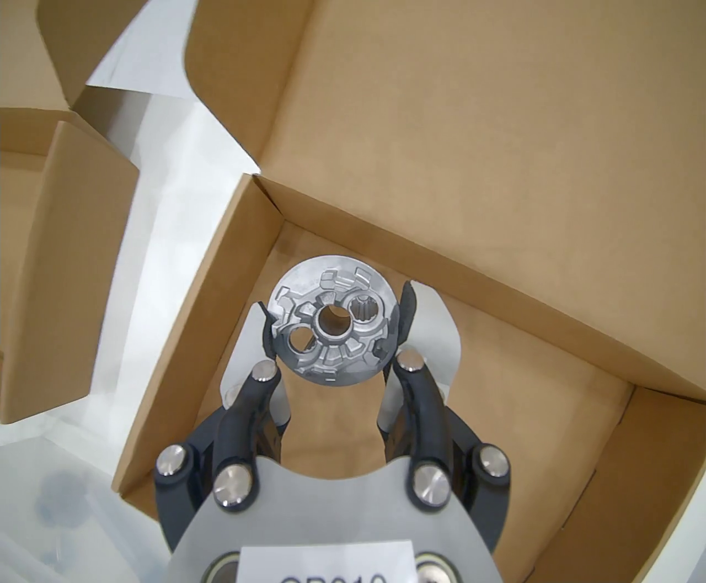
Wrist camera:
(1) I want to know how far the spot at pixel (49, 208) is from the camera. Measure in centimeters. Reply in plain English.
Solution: About 15.8 centimetres.
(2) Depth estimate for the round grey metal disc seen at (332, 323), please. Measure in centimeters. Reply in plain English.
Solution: The camera is 11.5 centimetres from the round grey metal disc seen at (332, 323).
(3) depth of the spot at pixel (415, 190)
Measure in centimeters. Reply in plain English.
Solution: It's roughly 13.3 centimetres from the lens.
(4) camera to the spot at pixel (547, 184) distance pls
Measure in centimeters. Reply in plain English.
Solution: Maybe 12.1 centimetres.
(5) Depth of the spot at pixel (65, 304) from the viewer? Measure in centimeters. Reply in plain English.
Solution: Its depth is about 18.5 centimetres.
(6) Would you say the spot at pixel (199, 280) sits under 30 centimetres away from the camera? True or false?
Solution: True.
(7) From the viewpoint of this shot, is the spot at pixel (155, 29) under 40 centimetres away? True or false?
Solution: True.
